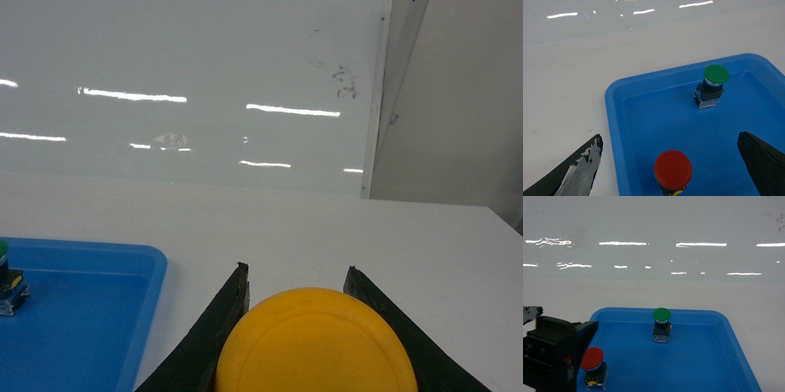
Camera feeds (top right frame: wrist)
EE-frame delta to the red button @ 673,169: Right 0.6 centimetres, down 6.8 centimetres, forward 3.1 centimetres.
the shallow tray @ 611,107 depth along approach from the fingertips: 14.4 centimetres.
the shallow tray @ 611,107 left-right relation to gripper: Left.
